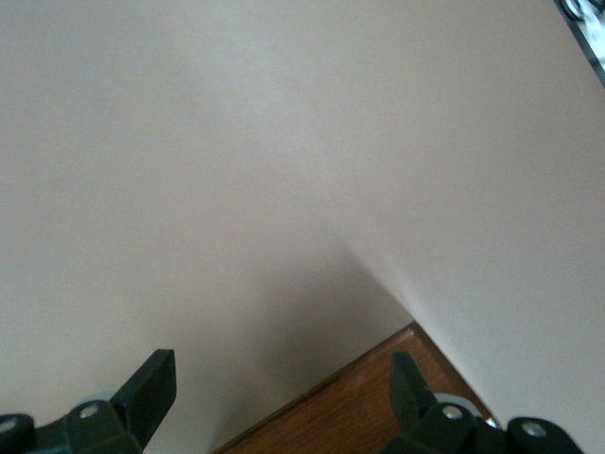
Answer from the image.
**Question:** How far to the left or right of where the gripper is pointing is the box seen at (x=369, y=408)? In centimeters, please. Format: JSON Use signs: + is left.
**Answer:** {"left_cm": -7.6}

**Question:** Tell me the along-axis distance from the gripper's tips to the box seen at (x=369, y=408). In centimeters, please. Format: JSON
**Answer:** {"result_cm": 20.5}

